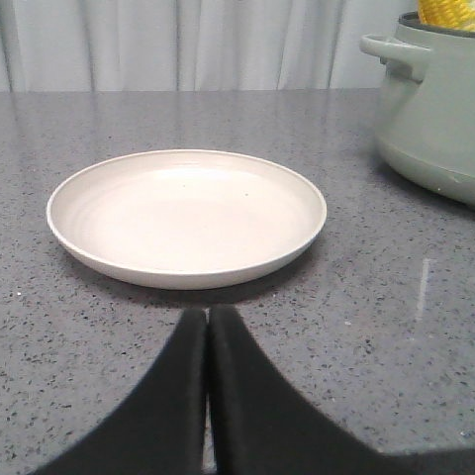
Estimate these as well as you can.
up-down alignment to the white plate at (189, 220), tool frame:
down: 6.5 cm
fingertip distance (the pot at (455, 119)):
31.9 cm
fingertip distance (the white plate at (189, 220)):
24.9 cm
